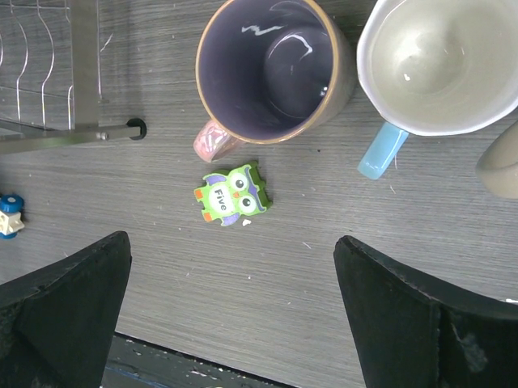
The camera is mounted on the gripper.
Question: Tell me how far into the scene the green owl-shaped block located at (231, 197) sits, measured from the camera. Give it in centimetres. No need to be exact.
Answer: 34 centimetres

